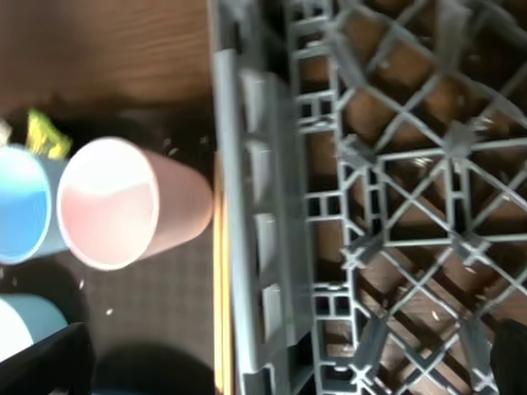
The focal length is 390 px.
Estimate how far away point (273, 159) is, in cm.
22.5
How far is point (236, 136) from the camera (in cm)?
19.1
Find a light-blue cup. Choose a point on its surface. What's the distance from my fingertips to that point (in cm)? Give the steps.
Where the fingertips would meet: at (294, 355), depth ≈ 9.5 cm
Light-blue cup: at (19, 177), depth ≈ 27.8 cm
Forward = object depth − fingertip depth = 27.8 − 9.5 = 18.3 cm
Right of the fingertips ≈ -19.9 cm
Down from the fingertips ≈ -6.1 cm
Distance = √(forward² + right² + down²) = √(18.3² + (-19.9)² + (-6.1)²) = 27.7 cm
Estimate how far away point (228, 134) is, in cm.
18.9
